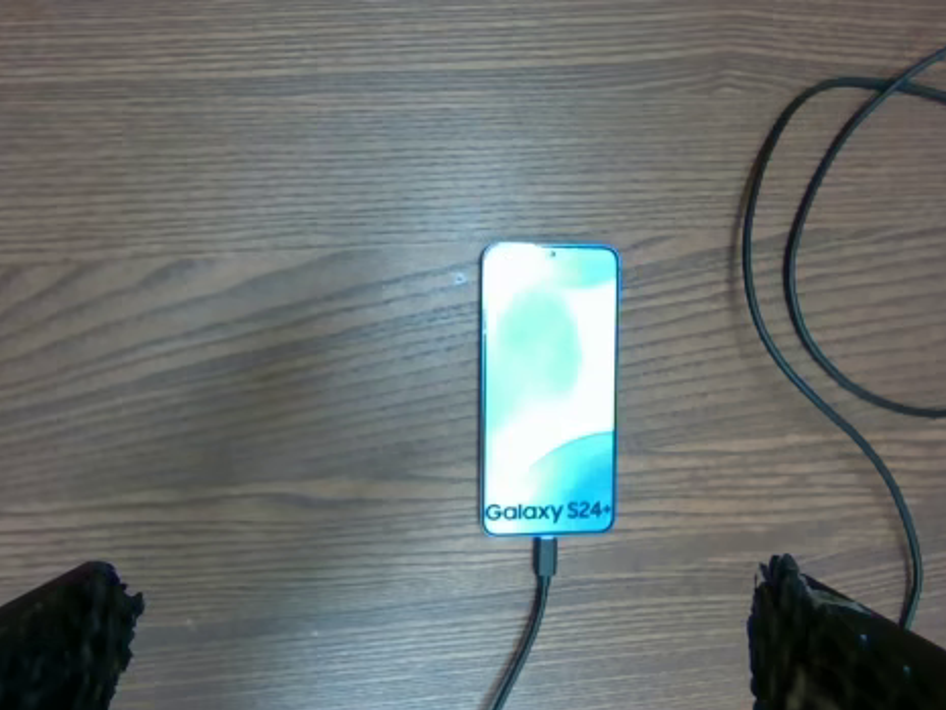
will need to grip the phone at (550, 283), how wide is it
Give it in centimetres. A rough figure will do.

The phone at (550, 283): about 7cm.

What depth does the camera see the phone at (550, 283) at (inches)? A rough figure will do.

It's about 14in away.

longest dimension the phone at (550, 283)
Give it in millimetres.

Probably 157mm.

